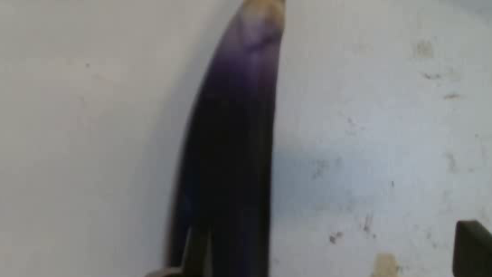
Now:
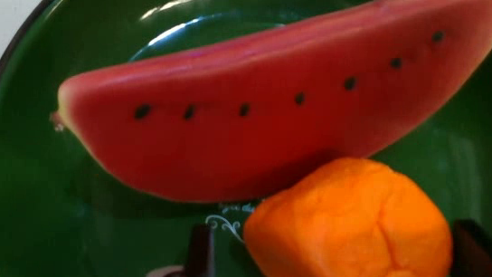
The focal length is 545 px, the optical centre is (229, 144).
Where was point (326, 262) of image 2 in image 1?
out of view
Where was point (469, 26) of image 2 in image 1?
out of view
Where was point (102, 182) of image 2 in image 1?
out of view
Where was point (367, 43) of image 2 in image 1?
out of view
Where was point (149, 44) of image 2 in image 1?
out of view
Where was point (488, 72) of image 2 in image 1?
out of view
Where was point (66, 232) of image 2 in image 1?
out of view
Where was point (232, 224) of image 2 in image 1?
out of view
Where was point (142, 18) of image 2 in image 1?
out of view
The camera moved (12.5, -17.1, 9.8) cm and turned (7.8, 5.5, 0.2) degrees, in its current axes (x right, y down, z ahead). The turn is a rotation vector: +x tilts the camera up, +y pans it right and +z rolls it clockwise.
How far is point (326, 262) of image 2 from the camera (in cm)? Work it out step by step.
In image 1: out of view, so can't triangulate
Estimated depth ≈ 16.7 cm
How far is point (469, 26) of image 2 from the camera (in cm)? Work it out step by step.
In image 1: out of view, so can't triangulate
Estimated depth ≈ 17.8 cm
